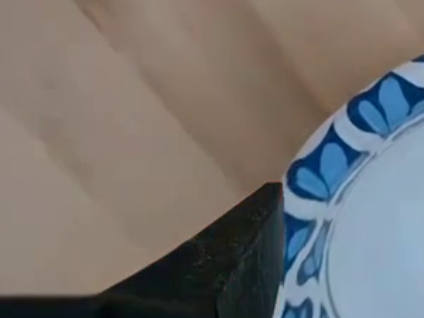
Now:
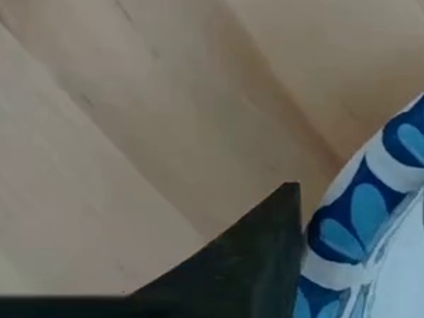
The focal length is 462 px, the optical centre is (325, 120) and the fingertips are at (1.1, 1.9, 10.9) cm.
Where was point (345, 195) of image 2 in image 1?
[316, 151]
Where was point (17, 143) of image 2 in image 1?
[105, 117]
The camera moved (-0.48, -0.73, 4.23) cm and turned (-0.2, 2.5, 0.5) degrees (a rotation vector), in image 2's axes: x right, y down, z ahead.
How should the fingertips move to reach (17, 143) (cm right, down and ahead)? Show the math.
Same point in image 1: (105, 117)
Lens distortion: small
Without the rotation = (105, 117) rotated by (0.2, -2.5, -0.5) degrees = (80, 117)
Shift in x = 80 − 17 = 63 px
Pixels from centre = 80 − 325 = -245 px
Depth = (focal length × move right − pixels from centre × move ahead) / shift = (462 × (-0.48) − (-245) × 4.23) / 63 = (-221.76 − (-1036.35)) / 63 = 814.59 / 63 = 12.9 cm
Right of the camera = (x − centre x) × depth / focal length = (17 − 325) × 12.9 / 462 = -8.6 cm
Down from the camera = (y − centre y) × depth / focal length = (143 − 120) × 12.9 / 462 = 0.6 cm
From the fingertips = (right, down, depth) − fingertips = (-8.6, 0.6, 12.9) − (1.1, 1.9, 10.9) = (-9.7, -1.3, 2.0) cm
Between the fingers? no
